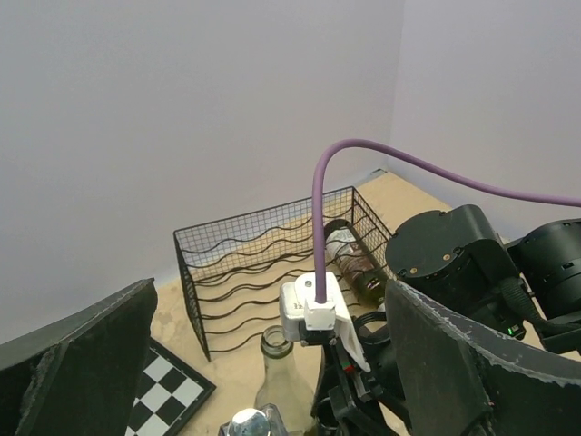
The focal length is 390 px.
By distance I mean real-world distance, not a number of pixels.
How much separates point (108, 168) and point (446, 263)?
0.607 metres

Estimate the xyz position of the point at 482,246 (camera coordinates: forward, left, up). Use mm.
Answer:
(237, -118, -18)

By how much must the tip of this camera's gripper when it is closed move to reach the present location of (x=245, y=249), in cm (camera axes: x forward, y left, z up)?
(74.1, 9.5, -4.6)

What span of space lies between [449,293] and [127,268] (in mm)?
694

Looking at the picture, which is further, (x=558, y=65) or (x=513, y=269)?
(x=558, y=65)

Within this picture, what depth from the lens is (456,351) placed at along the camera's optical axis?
8.6cm

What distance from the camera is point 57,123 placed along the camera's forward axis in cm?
59.3

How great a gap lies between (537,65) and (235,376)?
2.527 feet

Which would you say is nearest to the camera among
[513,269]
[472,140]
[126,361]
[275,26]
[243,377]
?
[126,361]

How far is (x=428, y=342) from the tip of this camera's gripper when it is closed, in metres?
0.064

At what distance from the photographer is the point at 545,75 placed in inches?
27.47

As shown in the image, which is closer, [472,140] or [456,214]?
[456,214]

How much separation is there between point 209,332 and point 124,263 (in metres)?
0.226

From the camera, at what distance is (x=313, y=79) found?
2.745 feet

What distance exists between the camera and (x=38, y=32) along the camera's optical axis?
52.7cm

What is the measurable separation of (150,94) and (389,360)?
573 millimetres

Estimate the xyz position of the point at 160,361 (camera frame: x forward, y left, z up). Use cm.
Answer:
(66.2, 22.3, -24.6)

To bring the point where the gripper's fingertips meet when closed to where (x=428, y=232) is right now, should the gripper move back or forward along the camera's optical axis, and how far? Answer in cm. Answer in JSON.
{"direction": "forward", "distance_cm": 11.8}

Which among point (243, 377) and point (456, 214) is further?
point (243, 377)

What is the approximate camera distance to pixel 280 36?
0.743 m

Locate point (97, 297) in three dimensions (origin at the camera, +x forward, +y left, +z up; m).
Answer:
(0.780, 0.388, -0.160)

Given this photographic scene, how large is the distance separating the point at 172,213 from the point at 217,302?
0.659 ft

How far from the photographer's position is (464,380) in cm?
8.2

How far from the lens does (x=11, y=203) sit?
1.998 feet

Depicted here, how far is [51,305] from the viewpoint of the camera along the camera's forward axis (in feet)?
2.397

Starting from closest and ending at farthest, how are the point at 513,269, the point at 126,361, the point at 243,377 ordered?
the point at 126,361 → the point at 513,269 → the point at 243,377

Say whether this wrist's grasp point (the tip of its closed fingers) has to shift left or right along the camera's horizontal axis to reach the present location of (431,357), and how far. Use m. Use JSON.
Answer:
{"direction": "right", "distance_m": 0.044}
